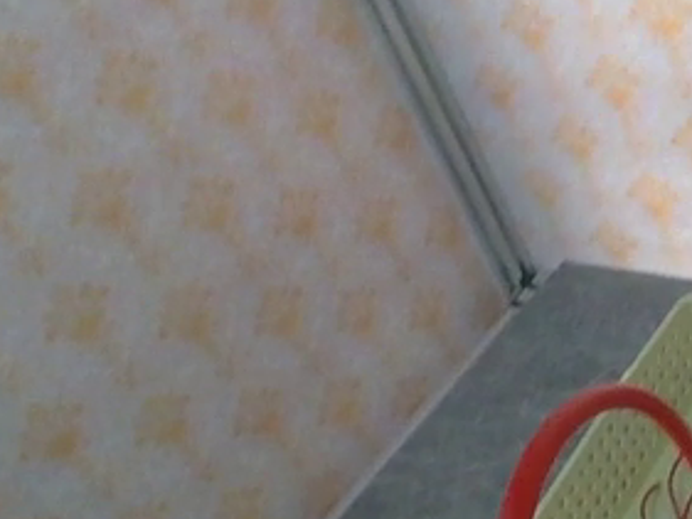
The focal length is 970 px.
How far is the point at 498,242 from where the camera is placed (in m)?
1.062

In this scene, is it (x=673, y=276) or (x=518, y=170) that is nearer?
(x=673, y=276)

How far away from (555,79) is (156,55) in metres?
0.347

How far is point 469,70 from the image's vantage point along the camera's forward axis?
3.123 feet

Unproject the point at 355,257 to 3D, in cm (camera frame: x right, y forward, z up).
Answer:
(1.2, 97.0, 0.2)

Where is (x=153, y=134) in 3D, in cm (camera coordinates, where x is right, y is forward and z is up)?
(-15.3, 82.9, 10.3)

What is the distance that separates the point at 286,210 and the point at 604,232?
0.321 meters

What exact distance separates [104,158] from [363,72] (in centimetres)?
27.2

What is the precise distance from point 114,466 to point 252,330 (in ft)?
0.543

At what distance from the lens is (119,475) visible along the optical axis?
2.763 ft

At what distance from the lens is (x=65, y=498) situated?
0.816 m

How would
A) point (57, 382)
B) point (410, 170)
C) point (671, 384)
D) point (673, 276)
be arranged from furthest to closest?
point (410, 170)
point (673, 276)
point (57, 382)
point (671, 384)

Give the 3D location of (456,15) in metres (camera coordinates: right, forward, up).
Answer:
(0.106, 0.913, 0.231)

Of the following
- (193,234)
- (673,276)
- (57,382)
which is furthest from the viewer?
(673,276)

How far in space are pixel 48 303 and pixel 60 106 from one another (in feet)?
0.498

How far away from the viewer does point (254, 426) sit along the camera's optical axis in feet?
3.016

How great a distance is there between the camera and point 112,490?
841mm

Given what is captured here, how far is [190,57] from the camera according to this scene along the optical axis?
0.841 m

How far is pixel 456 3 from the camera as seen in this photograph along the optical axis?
90.0cm

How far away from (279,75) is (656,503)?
0.496 meters

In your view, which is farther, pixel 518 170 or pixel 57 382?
pixel 518 170

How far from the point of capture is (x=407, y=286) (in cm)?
101.5
